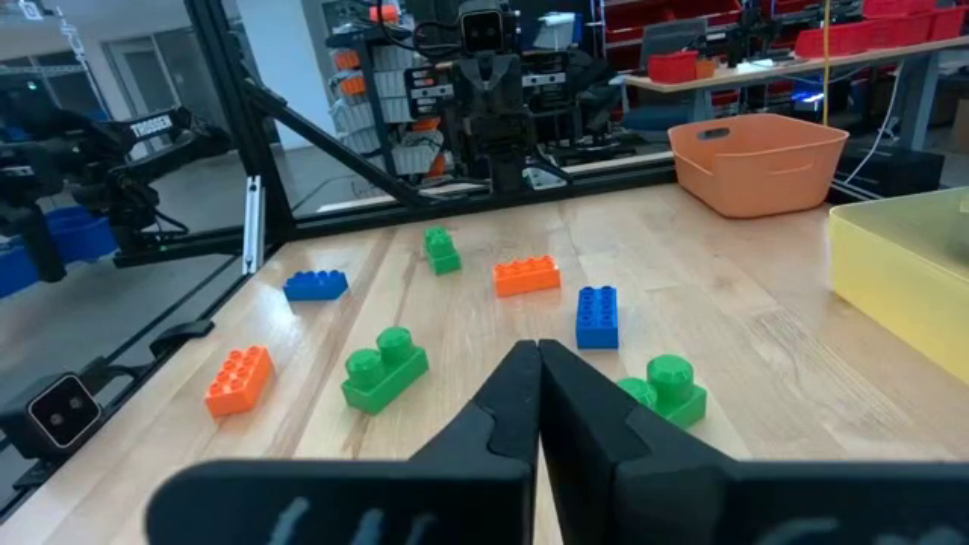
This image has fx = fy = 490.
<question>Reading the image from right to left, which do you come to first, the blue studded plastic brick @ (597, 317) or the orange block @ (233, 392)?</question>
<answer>the blue studded plastic brick</answer>
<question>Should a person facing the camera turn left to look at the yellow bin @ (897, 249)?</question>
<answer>yes</answer>
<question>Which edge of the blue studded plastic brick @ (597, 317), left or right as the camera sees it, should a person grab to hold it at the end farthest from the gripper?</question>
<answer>right</answer>
